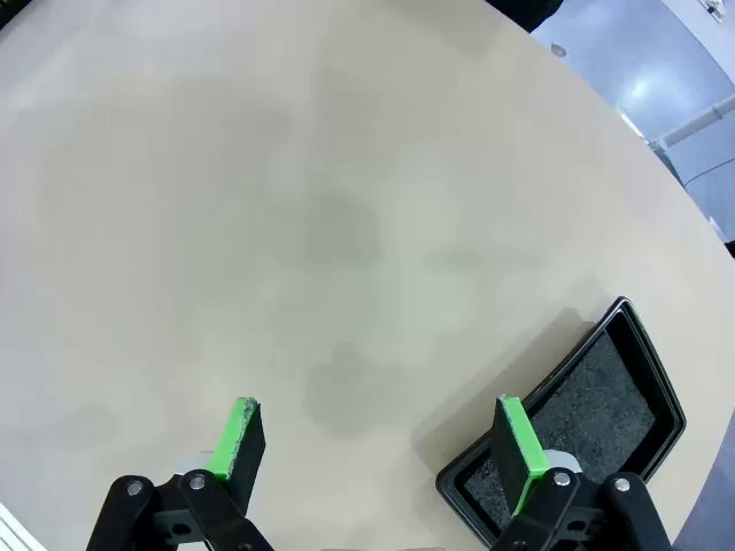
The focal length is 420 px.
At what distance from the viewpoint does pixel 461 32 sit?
310 millimetres

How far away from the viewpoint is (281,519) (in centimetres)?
22.6

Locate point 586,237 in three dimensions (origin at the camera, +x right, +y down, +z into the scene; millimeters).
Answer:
(172, -37, 296)

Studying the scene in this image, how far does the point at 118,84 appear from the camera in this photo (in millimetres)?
251

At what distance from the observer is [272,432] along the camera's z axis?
0.23 meters

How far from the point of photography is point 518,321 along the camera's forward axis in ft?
0.90

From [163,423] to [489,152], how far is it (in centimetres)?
29.3

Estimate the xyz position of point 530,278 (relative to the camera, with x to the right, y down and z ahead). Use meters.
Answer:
(0.115, -0.004, 0.280)

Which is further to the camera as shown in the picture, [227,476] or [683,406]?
[683,406]

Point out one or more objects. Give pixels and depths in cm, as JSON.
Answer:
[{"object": "shallow black tray", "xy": [592, 396], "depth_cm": 26.4}]

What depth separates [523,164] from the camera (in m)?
0.29

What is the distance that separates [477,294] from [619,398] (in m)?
0.14

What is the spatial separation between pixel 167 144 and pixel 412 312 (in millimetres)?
203

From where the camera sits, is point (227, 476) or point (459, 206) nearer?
point (227, 476)

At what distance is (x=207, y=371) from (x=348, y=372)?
0.284ft

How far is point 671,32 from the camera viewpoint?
5.764 ft

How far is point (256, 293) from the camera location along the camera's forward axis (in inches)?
9.73

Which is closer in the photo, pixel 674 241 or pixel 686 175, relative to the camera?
pixel 674 241
